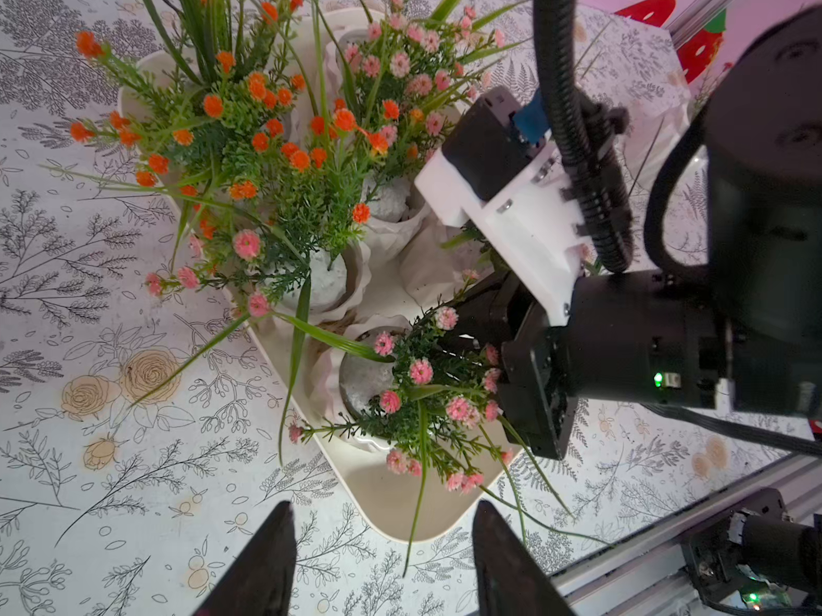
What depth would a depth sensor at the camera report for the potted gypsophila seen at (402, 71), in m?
about 0.179 meters

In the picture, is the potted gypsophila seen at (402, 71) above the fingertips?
yes

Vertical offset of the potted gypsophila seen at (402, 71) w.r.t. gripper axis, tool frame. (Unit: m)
up: 0.112 meters

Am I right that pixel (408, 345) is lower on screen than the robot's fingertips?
no

